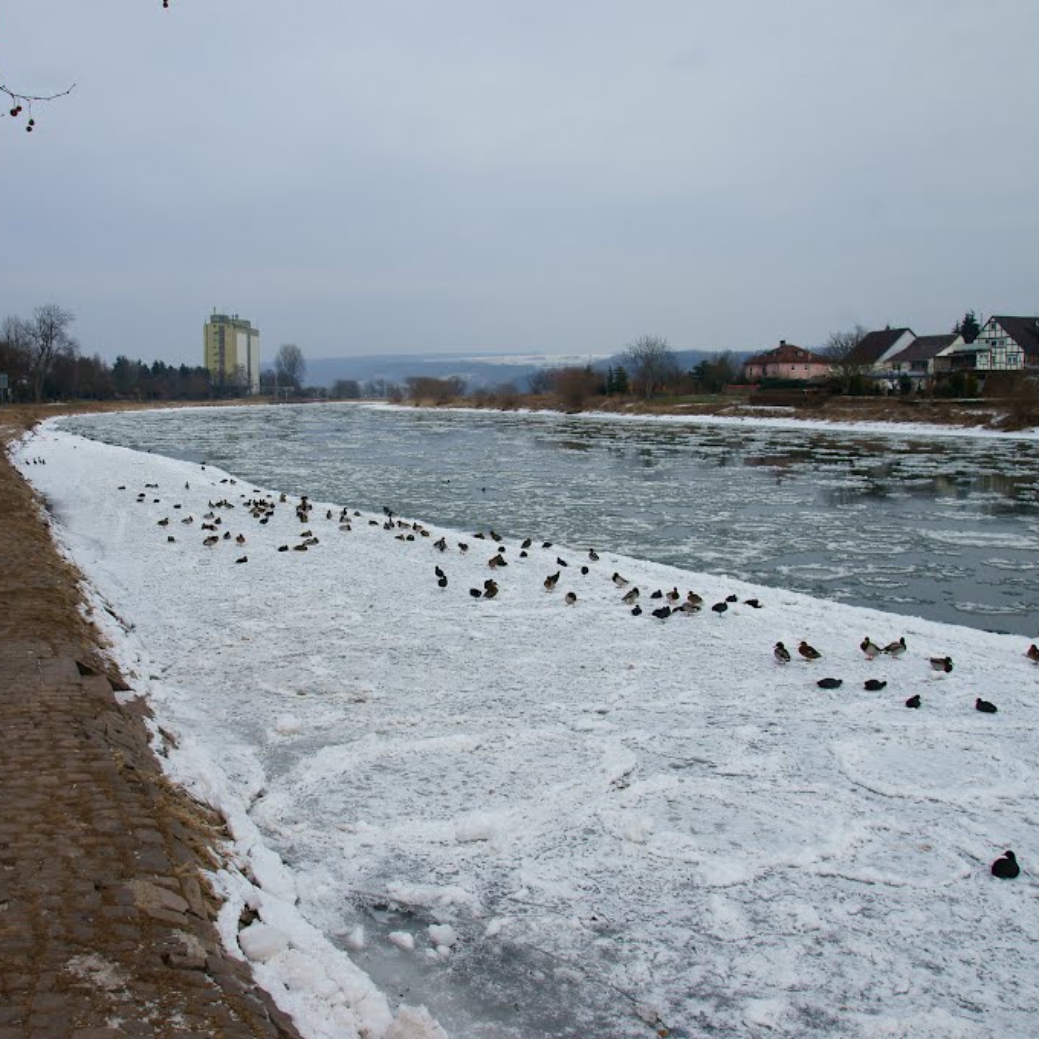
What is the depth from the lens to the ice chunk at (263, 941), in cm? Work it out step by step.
Opposite edges: (237, 941), (288, 941)
Actual span across the view ≈ 24.6 cm
Span in the image = 288 - 237 = 51 px
Focal length ≈ 980 px
Distance = focal length * actual span / span in the image = 980 * 24.6 / 51 = 472.7 cm
